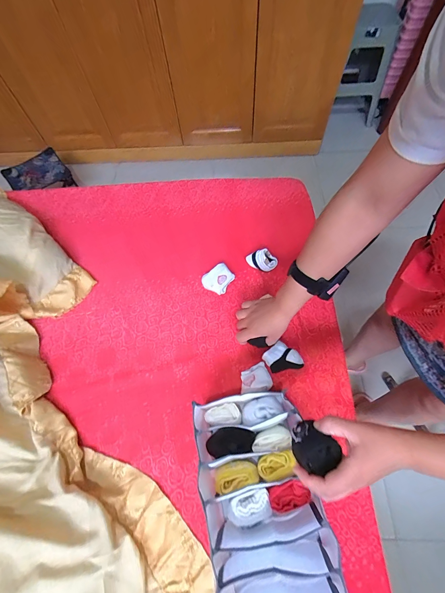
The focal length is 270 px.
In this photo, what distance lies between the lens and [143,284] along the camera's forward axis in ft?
2.375

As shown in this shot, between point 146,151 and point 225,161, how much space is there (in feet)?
1.655

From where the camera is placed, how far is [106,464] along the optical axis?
538 millimetres

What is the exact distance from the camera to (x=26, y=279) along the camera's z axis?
70.5 cm

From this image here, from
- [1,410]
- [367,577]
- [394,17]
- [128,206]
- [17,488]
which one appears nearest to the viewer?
[367,577]

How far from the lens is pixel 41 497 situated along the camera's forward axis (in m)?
0.489

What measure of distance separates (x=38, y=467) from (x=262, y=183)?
3.005ft

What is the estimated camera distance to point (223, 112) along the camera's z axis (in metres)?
1.436

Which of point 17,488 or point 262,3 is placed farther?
point 262,3

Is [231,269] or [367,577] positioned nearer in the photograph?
[367,577]

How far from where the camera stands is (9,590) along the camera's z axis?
1.294 feet

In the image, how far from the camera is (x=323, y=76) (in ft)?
4.404

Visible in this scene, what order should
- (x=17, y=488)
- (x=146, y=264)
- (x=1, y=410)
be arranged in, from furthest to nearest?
(x=146, y=264)
(x=1, y=410)
(x=17, y=488)

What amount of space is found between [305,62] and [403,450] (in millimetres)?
1620

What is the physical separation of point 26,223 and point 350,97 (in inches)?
80.16

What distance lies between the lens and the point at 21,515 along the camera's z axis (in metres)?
0.462

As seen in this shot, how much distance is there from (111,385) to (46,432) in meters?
0.145

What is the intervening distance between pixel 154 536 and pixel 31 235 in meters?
0.771

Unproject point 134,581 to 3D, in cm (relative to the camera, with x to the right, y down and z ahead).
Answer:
(-14.8, 47.9, 44.9)

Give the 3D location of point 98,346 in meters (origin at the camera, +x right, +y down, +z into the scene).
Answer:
(-0.304, 0.122, 0.656)

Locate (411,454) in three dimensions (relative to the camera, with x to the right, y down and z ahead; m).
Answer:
(0.218, 0.182, 0.308)

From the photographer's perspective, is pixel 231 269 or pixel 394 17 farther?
pixel 394 17

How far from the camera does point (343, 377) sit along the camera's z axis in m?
0.574
